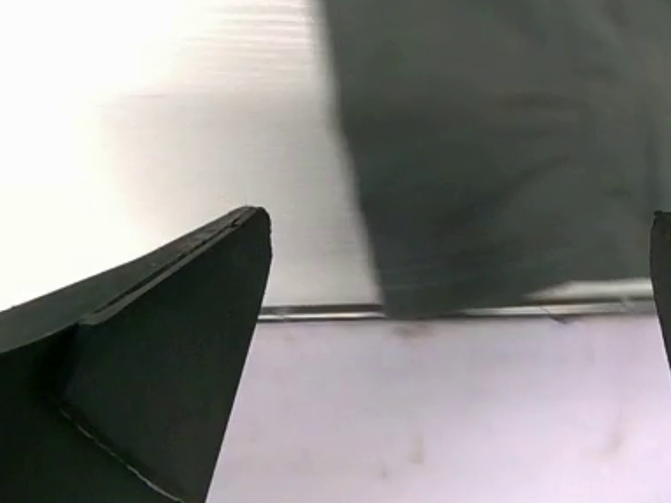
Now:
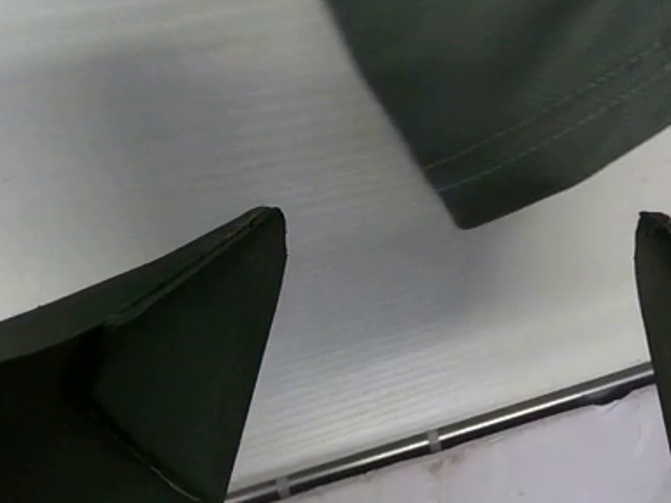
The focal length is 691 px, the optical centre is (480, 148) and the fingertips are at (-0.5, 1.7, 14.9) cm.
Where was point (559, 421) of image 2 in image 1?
[518, 324]
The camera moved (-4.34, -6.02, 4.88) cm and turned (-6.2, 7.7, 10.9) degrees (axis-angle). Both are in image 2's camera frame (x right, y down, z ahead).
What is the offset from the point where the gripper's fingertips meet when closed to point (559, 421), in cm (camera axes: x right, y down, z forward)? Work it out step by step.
Same point in image 1: (518, 324)
Lens distortion: small
Without the rotation = (518, 324) rotated by (6.2, -7.7, -10.9) degrees = (451, 245)
Parallax in y = 245 − 421 = -176 px
Pixels from centre = 245 − 148 = 97 px
Depth = (focal length × move down − pixels from centre × move ahead) ÷ parallax = (691 × (-6.02) − 97 × 4.88) ÷ (-176) = (-4159.82 − 473.36) ÷ (-176) = -4633.18 ÷ (-176) = 26.3 cm
Right of the camera = (x − centre x) × depth ÷ focal length = (559 − 480) × 26.3 ÷ 691 = 3.0 cm
Down from the camera = (y − centre y) × depth ÷ focal length = (421 − 148) × 26.3 ÷ 691 = 10.4 cm
From the fingertips = (right, down, depth) − fingertips = (3.0, 10.4, 26.3) − (-0.5, 1.7, 14.9) = (3.5, 8.7, 11.4) cm
If I closed now, would that point be between the fingertips? no
